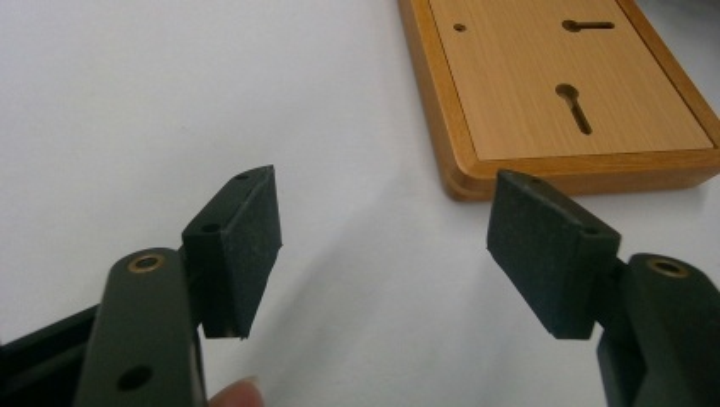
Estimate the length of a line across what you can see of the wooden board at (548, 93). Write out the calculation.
True size ≈ 12.1 cm
Opposite edges: (424, 101), (692, 85)
Apparent size = √((692 - 424)² + (101 - 85)²) = 268 px
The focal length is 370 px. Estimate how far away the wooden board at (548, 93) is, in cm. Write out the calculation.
Distance = focal length · true size / apparent size = 370 · 12.1 / 268 = 16.7 cm
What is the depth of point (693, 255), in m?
0.154
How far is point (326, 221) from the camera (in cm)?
15.1
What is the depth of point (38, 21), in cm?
19.4
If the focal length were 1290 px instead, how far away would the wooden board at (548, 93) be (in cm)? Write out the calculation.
Distance = focal length · true size / apparent size = 1290 · 12.1 / 268 = 58.2 cm
